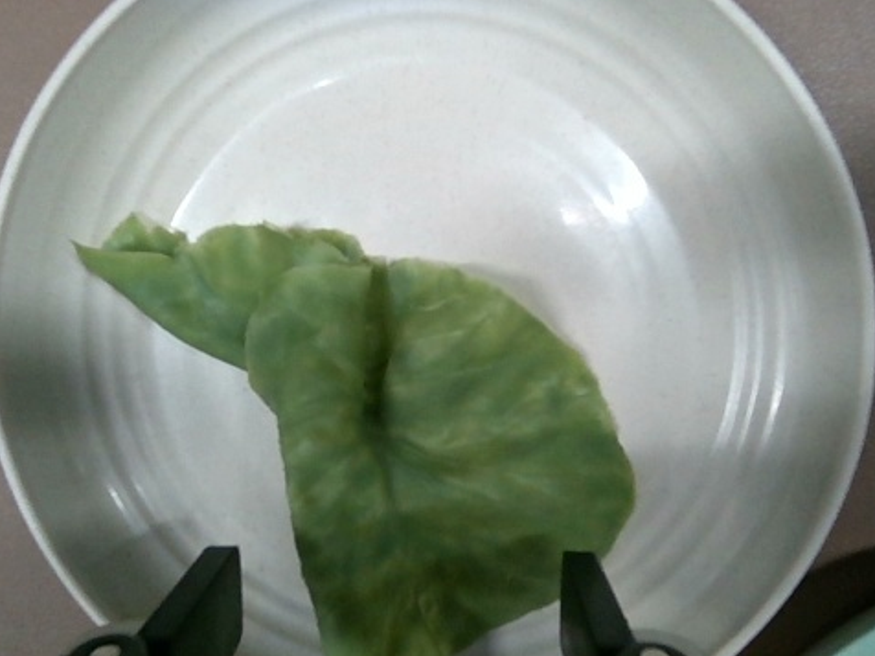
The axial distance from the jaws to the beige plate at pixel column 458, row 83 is 0.6 inches.
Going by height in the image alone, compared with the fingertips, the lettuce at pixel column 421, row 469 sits higher.
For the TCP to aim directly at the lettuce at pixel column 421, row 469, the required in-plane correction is 0.2 inches to the right and 1.2 inches up.
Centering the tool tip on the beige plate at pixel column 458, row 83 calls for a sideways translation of 0.5 inches to the right.
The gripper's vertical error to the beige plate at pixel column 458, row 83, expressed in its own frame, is 4.7 inches up.
